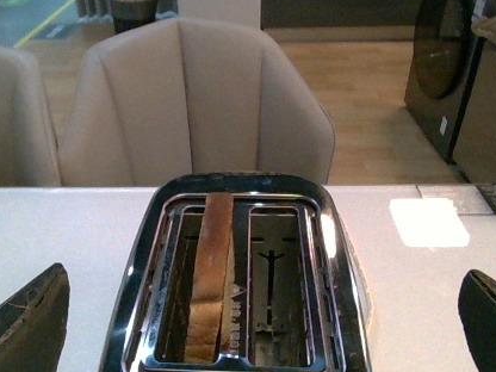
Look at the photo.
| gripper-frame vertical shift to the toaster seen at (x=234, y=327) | Down 6 inches. |
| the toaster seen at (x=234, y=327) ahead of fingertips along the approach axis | 5 inches. |
